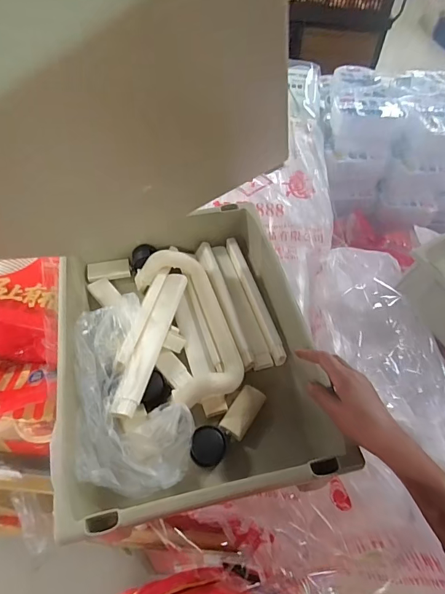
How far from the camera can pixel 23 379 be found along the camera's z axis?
67.4cm

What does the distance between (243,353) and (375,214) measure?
2.609ft

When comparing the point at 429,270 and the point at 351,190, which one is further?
the point at 351,190

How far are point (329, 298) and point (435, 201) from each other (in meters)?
0.649

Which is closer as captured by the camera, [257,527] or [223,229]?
[257,527]

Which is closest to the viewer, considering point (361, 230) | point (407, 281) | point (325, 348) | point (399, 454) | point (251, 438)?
point (399, 454)

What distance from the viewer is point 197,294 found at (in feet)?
2.102

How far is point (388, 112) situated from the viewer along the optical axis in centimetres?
98.0

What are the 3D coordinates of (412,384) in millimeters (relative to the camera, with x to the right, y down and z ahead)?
(272, 125, 566)

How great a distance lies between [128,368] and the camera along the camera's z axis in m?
0.531

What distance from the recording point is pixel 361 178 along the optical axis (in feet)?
3.595

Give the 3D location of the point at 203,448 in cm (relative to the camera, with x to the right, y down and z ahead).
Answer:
(-2.7, 21.3, 55.5)

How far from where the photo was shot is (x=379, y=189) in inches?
44.39

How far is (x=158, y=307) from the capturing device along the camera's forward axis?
2.009 feet

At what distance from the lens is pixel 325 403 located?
0.457 meters

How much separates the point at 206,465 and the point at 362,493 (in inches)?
7.80

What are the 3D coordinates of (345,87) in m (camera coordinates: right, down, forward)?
(0.356, -0.609, 1.147)

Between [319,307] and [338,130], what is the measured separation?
0.553m

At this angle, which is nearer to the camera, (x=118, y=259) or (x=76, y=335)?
(x=76, y=335)

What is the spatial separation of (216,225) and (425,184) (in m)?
0.717

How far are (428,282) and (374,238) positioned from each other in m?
0.431

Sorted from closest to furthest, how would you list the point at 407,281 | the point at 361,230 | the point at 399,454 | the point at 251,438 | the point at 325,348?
the point at 399,454, the point at 251,438, the point at 325,348, the point at 407,281, the point at 361,230

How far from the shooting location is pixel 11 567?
129.2cm
